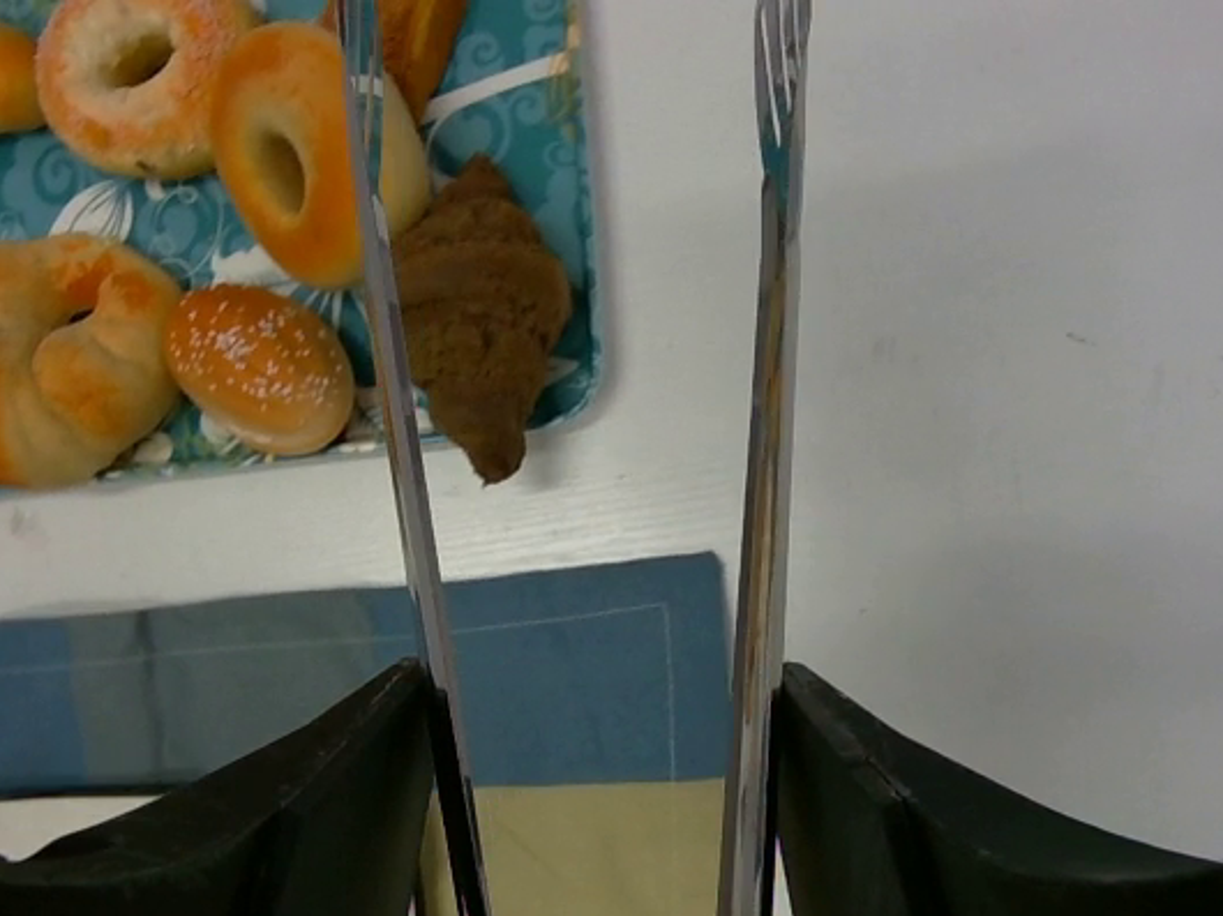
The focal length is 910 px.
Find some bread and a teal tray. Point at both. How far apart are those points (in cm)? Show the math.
Bread: at (252, 356), depth ≈ 32.2 cm
Teal tray: at (508, 102), depth ≈ 35.1 cm
Gap in the image plane ≈ 13.7 cm
Depth gap = 35.1 - 32.2 = 2.9 cm
Straight-line distance = sqrt(gap in the image plane^2 + depth gap^2) = sqrt(13.7^2 + 2.9^2) = 14.0 cm
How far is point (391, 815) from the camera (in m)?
0.118
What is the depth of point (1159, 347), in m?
0.306
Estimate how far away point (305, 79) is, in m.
0.310
